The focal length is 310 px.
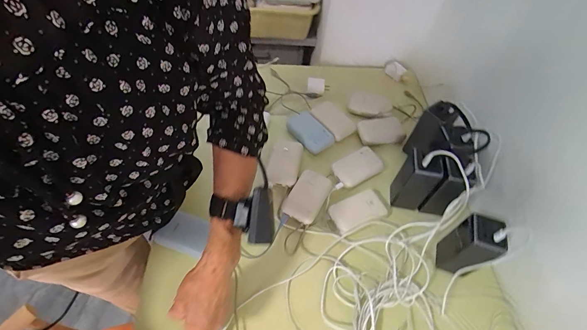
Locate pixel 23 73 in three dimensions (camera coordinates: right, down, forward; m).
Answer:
(-0.154, -0.052, 0.179)

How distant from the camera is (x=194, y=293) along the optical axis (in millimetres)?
375

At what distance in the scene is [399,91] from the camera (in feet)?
2.782

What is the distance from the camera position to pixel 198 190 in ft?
1.968

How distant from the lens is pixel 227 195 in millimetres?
394

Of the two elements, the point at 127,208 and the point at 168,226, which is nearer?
the point at 127,208

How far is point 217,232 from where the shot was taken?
38.6 centimetres

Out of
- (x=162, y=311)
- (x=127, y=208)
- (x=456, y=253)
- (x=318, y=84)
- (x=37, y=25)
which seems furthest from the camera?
(x=318, y=84)

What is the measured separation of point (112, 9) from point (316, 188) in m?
0.442

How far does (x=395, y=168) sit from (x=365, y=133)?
0.326 ft

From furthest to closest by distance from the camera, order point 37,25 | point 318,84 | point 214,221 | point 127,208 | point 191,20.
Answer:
point 318,84, point 214,221, point 127,208, point 191,20, point 37,25

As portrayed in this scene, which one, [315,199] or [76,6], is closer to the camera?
[76,6]

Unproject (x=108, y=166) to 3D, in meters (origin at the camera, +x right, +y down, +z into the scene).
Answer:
(-0.157, 0.001, 0.266)

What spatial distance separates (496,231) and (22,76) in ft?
1.754

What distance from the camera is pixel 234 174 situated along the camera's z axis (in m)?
0.392

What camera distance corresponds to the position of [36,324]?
551mm

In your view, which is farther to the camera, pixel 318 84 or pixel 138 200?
pixel 318 84

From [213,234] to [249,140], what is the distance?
0.125 m

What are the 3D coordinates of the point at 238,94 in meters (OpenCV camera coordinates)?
(-0.066, -0.084, 0.376)

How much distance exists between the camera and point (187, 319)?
382mm

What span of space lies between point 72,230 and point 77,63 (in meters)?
0.146

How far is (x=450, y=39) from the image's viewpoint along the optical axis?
0.573 metres

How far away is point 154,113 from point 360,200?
42.8 centimetres
